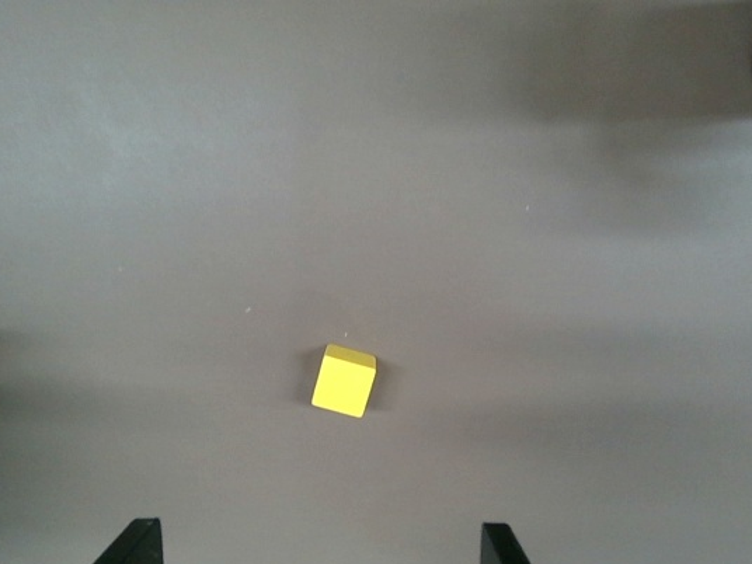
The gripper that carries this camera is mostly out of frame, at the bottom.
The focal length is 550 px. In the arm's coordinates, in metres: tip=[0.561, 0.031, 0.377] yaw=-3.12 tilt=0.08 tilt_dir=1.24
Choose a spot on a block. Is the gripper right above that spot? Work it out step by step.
Block: pixel (341, 382)
Spot straight below the gripper: (359, 324)
Error right in the image ~ -0.016 m
Error up in the image ~ -0.047 m
Image right, in the arm's axes = (cos(yaw), sin(yaw)) = (cos(-3.12), sin(-3.12)) = (-1.000, -0.022)
Image up, in the arm's axes = (-sin(yaw), cos(yaw)) = (0.022, -1.000)
Move = error right * image right + error up * image up = -0.016 * (-1.000, -0.022) + (-0.047) * (0.022, -1.000) = (0.015, 0.047) m
New position = tip + move = (0.561, 0.031) + (0.015, 0.047) = (0.576, 0.078) m
Length of the move = sqrt(0.015**2 + 0.047**2) = 0.049 m
Lined up (within 0.02 m)? 0.049 >= 0.02, so no
